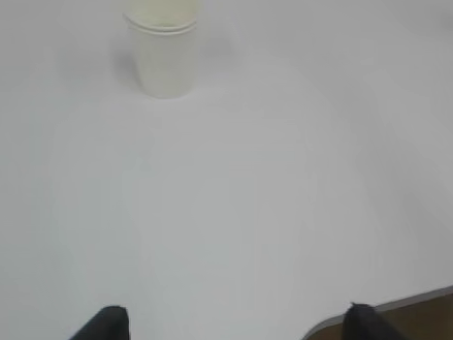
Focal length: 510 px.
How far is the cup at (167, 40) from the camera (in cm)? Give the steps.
Real size: about 5.8 cm
Opposite edges: (131, 40), (194, 40)
Size in pixels = 194 - 131 = 63 px
Depth = focal length * real size / size in pixels = 510 * 5.8 / 63 = 47.0 cm
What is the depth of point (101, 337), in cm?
10.0
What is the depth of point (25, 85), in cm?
51.2
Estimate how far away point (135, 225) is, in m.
0.42
